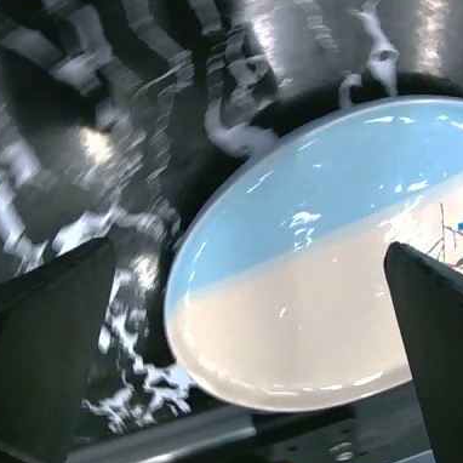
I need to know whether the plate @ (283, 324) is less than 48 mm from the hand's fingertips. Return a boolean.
false
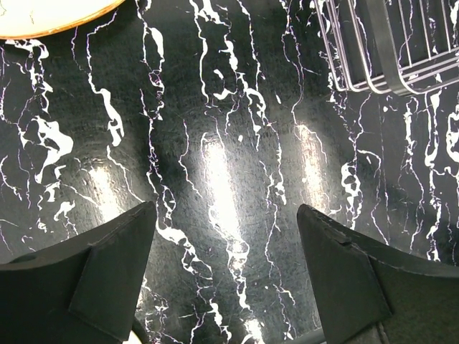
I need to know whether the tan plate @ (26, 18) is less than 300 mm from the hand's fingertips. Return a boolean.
true
